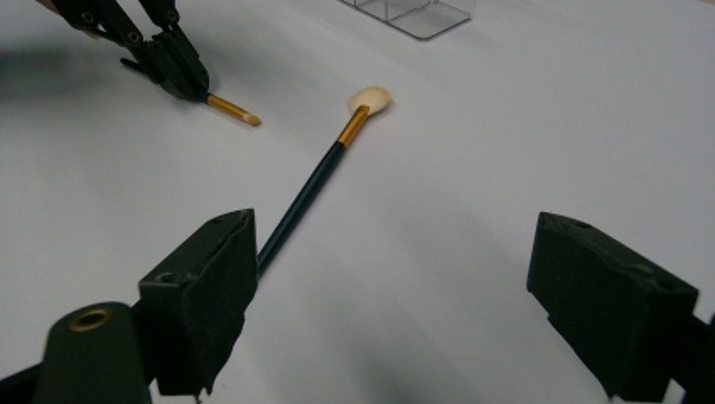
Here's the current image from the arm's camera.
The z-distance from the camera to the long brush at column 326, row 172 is one hundred ninety-four millimetres.
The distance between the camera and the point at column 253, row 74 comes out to two hundred sixty-eight millimetres.
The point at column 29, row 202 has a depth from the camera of two hundred three millimetres.
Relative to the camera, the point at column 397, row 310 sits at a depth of one hundred forty-seven millimetres.
